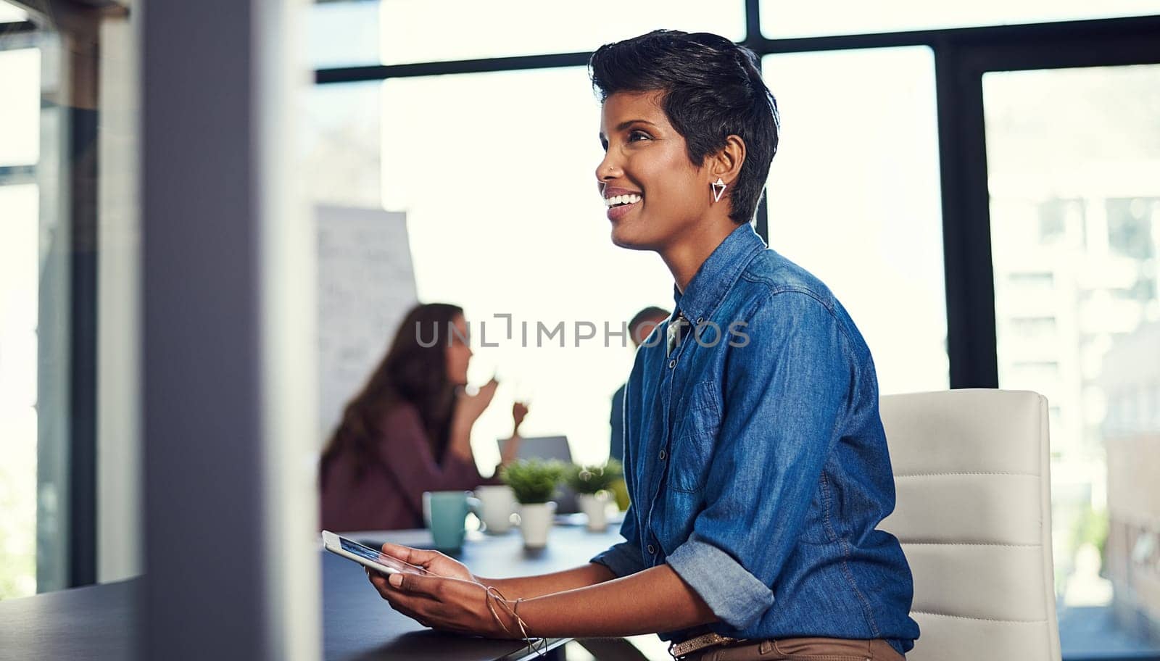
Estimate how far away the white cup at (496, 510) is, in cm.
217.4
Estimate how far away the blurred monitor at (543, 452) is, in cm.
292.4
